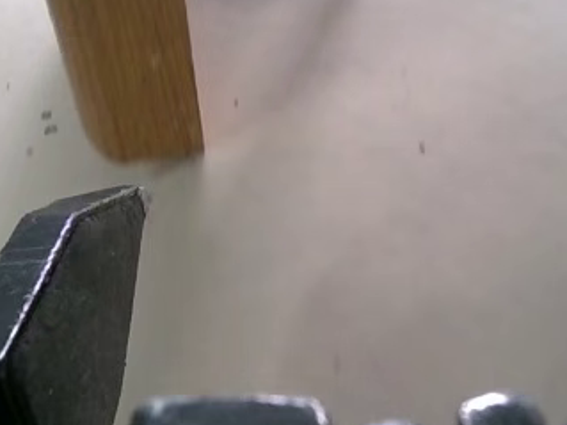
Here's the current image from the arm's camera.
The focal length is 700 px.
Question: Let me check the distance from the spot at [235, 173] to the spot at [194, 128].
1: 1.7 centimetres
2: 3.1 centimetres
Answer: 1

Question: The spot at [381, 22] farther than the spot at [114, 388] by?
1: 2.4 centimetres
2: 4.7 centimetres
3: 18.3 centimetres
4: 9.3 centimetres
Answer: 4

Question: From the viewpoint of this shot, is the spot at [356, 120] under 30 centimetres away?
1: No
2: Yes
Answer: 2

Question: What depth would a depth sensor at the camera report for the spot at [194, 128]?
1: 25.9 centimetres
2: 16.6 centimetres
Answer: 2

